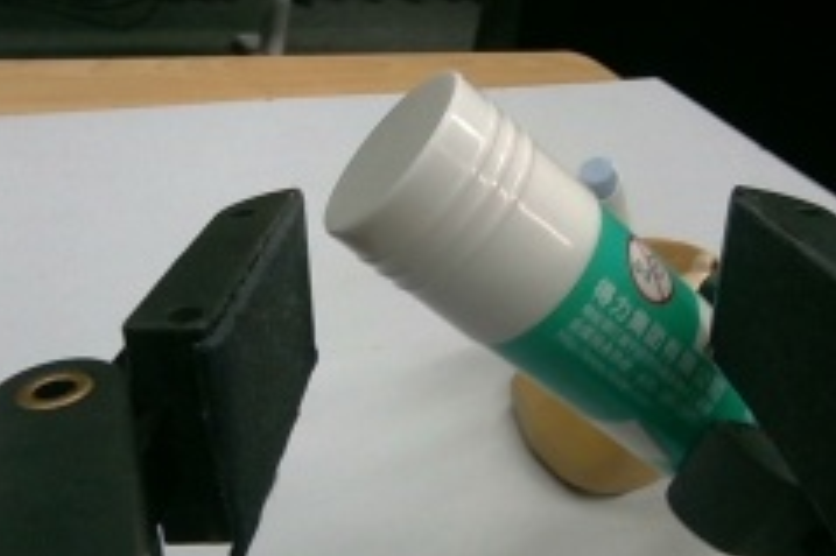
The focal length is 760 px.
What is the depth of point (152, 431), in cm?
7.6
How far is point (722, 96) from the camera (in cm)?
122.2
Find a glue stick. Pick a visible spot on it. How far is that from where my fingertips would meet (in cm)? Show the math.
Where the fingertips would meet: pixel (528, 293), depth ≈ 11.2 cm
Glue stick: pixel (459, 208), depth ≈ 8.4 cm
Forward = object depth - fingertip depth = 8.4 - 11.2 = -2.8 cm
Right of the fingertips ≈ -1.0 cm
Down from the fingertips ≈ -1.0 cm
Straight-line distance = √(forward² + right² + down²) = √((-2.8)² + (-1.0)² + (-1.0)²) = 3.1 cm
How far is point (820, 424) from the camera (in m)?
0.082
